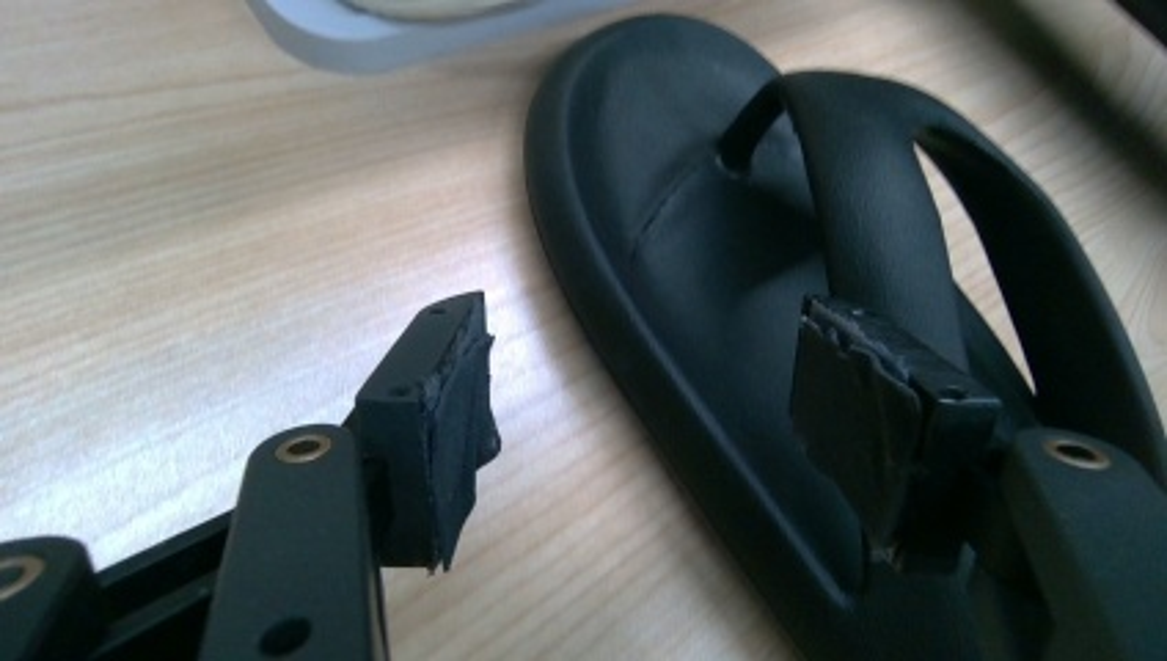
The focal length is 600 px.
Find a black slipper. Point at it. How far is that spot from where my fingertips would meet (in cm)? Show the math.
Where the fingertips would meet: at (636, 341), depth: about 11.2 cm
Black slipper: at (730, 199), depth: about 17.7 cm
Ahead = object depth - fingertip depth = 17.7 - 11.2 = 6.5 cm
Right of the fingertips: about 3.4 cm
Down from the fingertips: about -4.1 cm
Total distance = sqrt(ahead^2 + right^2 + down^2) = sqrt(6.5^2 + 3.4^2 + (-4.1)^2) = 8.4 cm
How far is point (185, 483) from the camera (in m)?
0.119
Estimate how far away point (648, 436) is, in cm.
15.6
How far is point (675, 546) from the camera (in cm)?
14.7
